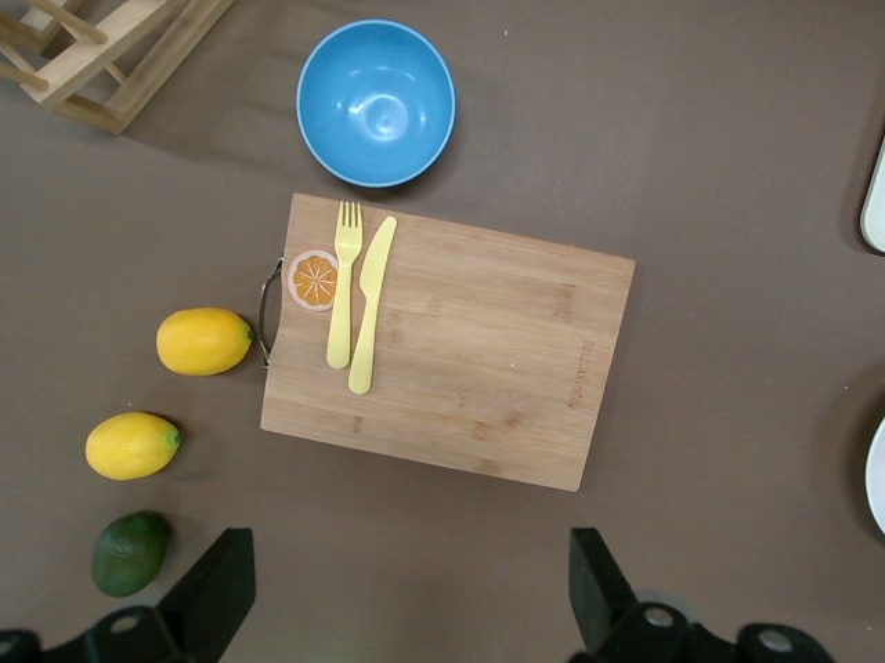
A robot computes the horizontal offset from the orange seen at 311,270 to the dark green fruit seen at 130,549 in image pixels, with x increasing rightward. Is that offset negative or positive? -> Negative
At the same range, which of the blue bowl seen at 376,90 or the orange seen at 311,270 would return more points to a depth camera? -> The blue bowl
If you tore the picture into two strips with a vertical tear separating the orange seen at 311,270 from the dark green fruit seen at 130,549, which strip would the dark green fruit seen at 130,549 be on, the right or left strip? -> Left
